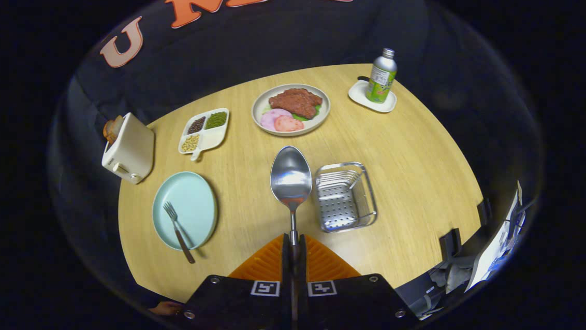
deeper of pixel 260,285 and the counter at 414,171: the counter at 414,171
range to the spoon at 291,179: 6.6 inches
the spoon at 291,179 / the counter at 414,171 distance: 11.4 inches
